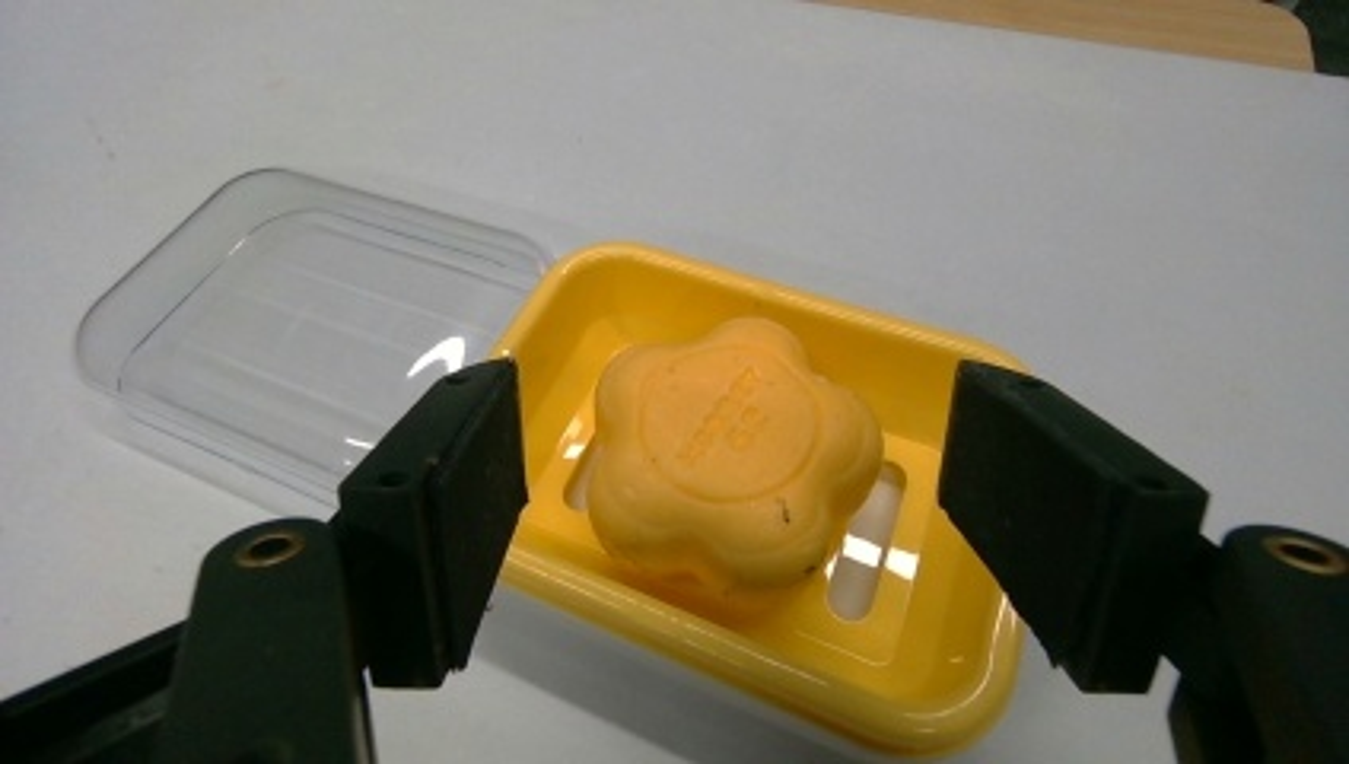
**Give your best guess for how wide the yellow flower-shaped soap is. Report lengths in cm.**
6.0

**Tell me the distance from the viewpoint to the yellow tray. Report lengths in cm.**
15.4

**What's the range from the camera to the yellow flower-shaped soap, in cm?**
14.2

